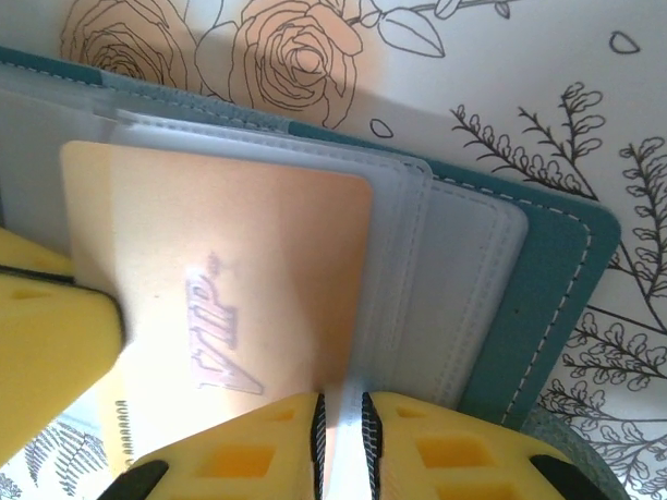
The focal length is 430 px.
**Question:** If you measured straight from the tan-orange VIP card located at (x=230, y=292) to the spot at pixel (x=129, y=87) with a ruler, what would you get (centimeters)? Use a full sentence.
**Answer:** The tan-orange VIP card located at (x=230, y=292) and the spot at pixel (x=129, y=87) sit about 4.6 centimetres from each other.

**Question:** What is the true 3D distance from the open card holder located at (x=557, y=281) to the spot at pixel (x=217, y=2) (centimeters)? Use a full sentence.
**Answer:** A straight line from the open card holder located at (x=557, y=281) to the spot at pixel (x=217, y=2) would be 7.9 centimetres long.

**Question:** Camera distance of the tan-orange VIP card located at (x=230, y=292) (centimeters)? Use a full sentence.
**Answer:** Looking through the camera, the tan-orange VIP card located at (x=230, y=292) is about 8.2 centimetres away.

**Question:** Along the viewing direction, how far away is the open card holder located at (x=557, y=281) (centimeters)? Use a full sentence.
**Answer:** The open card holder located at (x=557, y=281) has a depth from the camera of 6.8 centimetres.

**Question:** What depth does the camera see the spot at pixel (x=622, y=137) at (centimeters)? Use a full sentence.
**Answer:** The photo places the spot at pixel (x=622, y=137) at a depth of 6.3 centimetres.

